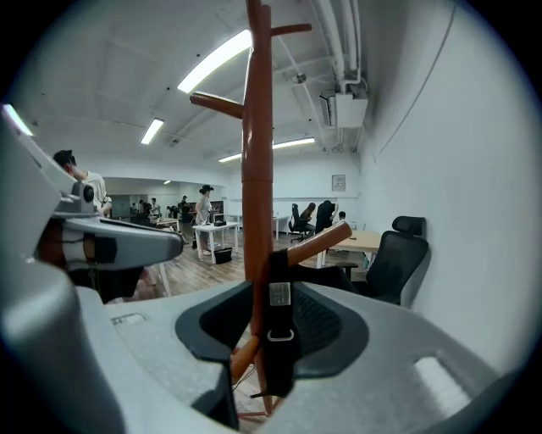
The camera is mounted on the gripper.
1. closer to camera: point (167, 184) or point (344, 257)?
point (344, 257)
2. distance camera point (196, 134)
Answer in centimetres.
323 centimeters
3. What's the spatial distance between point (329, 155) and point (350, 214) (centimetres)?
215 centimeters
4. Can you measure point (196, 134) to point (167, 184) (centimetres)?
336 centimeters
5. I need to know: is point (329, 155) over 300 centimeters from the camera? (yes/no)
yes
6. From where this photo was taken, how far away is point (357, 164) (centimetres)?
365 centimeters
